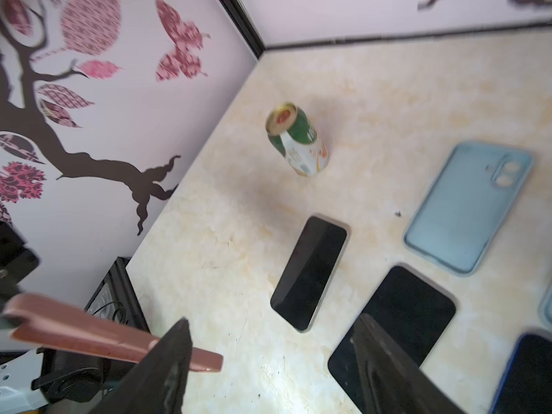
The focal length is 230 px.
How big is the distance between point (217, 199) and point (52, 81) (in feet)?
1.33

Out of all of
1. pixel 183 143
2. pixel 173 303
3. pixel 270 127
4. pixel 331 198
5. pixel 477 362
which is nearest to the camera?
pixel 477 362

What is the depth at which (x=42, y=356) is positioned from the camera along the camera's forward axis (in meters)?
0.35

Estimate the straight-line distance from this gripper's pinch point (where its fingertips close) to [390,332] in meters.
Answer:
0.23

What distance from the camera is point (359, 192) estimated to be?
1.162 feet

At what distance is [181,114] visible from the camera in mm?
658

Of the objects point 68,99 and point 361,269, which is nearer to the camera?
point 361,269

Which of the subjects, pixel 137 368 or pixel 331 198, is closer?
pixel 137 368

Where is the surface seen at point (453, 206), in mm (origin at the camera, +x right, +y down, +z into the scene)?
(213, -1, 281)

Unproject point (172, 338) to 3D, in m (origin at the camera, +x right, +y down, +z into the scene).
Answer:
(-0.036, 0.042, 0.081)

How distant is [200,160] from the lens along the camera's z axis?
2.100 ft

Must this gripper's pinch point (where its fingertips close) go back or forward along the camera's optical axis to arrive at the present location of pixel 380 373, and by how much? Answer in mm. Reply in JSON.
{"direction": "back", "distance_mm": 20}

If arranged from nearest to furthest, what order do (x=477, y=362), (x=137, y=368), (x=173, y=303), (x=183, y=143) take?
(x=137, y=368)
(x=477, y=362)
(x=173, y=303)
(x=183, y=143)

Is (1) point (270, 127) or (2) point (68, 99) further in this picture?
(2) point (68, 99)

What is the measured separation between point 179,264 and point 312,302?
0.33 meters

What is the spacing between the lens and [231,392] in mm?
343

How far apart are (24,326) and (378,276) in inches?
12.83

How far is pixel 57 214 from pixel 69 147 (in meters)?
0.16

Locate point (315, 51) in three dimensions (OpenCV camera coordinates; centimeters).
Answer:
(9.6, -35.0, 54.9)

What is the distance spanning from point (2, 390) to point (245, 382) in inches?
12.82

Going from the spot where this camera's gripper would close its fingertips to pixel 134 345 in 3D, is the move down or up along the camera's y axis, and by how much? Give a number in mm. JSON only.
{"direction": "down", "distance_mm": 40}

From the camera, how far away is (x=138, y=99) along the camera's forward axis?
58.0 centimetres

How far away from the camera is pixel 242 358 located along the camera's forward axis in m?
0.35

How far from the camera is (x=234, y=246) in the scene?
1.473 feet

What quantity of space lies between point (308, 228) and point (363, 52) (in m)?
0.36

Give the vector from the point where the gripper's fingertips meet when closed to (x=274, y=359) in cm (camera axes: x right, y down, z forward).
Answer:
(-0.3, 15.0, 23.2)

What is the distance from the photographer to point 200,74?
655 millimetres
